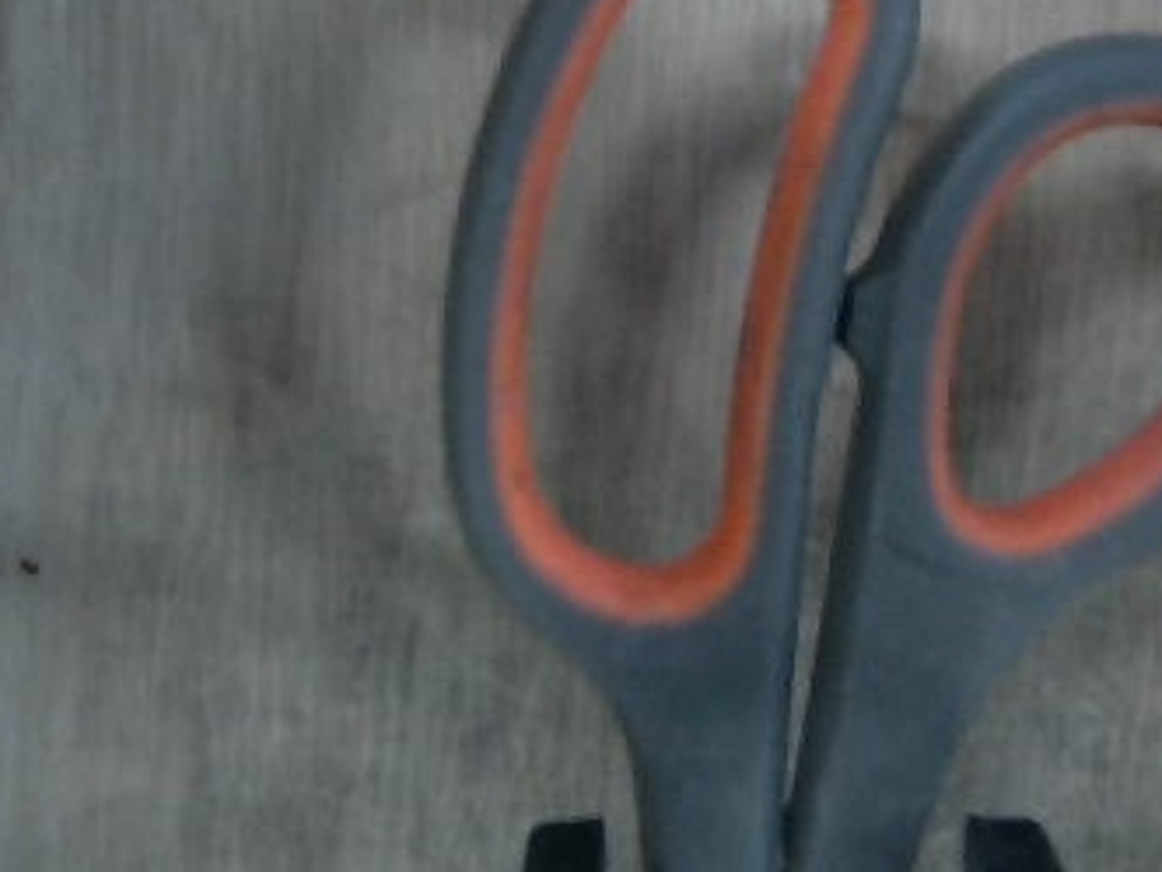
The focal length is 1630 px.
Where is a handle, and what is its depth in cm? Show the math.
Position in the image: (691, 639)
Edges: (446, 351), (812, 413)
Apparent span = √((812 - 446)² + (413 - 351)²) = 371 px
True span ≈ 3.5 cm
Depth = focal length × true span / apparent span = 1630 × 3.5 / 371 = 15.4 cm
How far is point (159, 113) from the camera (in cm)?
16.4
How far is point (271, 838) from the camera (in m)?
0.180
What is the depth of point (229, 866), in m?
0.180
